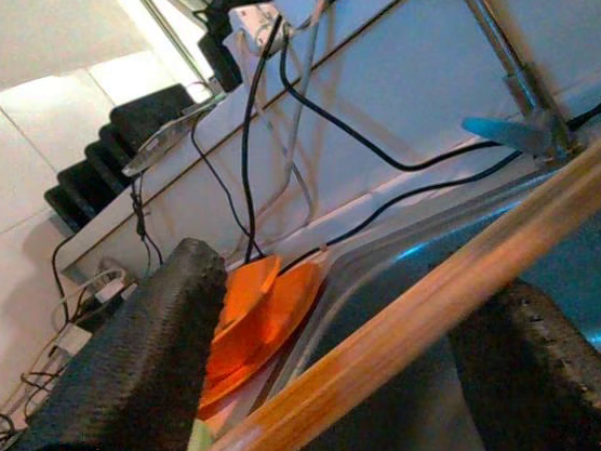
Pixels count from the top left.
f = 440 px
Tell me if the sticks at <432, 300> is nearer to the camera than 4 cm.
no
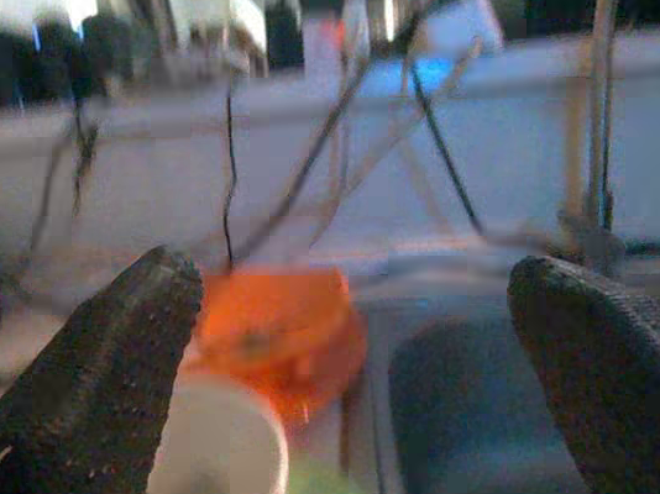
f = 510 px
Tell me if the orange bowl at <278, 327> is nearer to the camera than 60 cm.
yes
